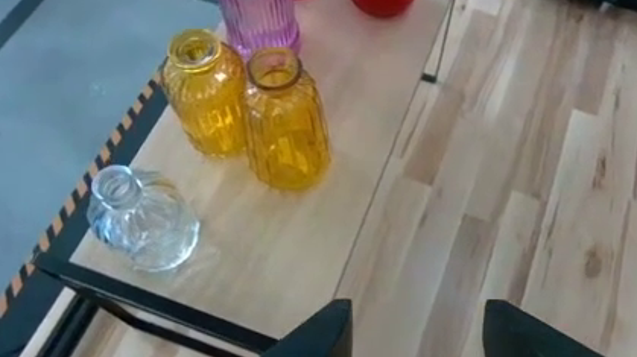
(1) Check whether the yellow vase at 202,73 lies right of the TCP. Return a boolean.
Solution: False
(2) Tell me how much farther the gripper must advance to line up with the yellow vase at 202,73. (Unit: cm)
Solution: 25.2 centimetres.
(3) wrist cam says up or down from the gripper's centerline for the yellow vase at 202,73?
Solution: Up.
